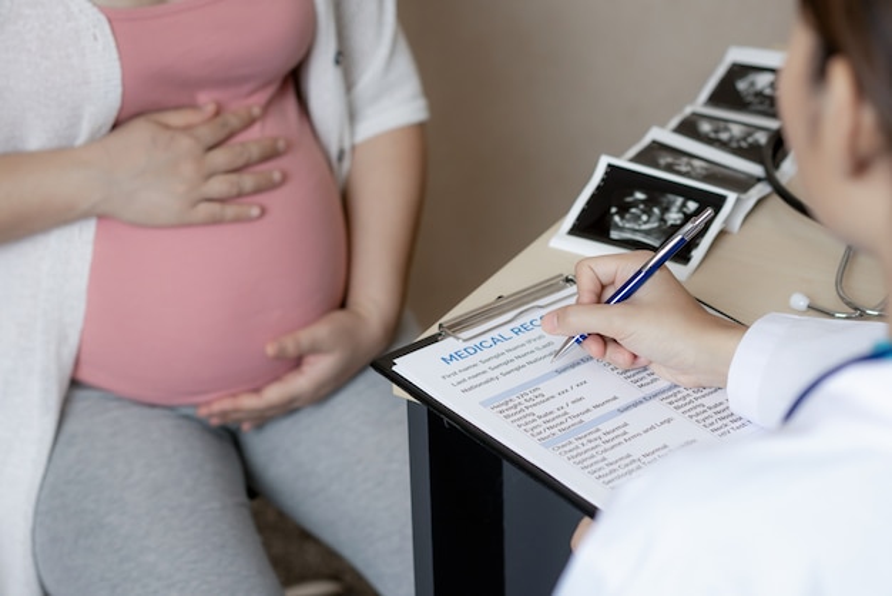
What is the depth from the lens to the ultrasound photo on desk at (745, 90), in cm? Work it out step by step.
Opposite edges: (704, 101), (777, 115)
Physical size across the line of sight ≈ 8.3 cm
Apparent size = √((777 - 704)² + (115 - 101)²) = 74 px
Focal length ≈ 1060 px
Depth = focal length × physical size / apparent size = 1060 × 8.3 / 74 = 118.9 cm
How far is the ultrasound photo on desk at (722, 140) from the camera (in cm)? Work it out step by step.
Opposite edges: (678, 119), (763, 148)
Physical size across the line of sight ≈ 9.3 cm
Apparent size = √((763 - 678)² + (148 - 119)²) = 90 px
Depth = focal length × physical size / apparent size = 1060 × 9.3 / 90 = 109.5 cm
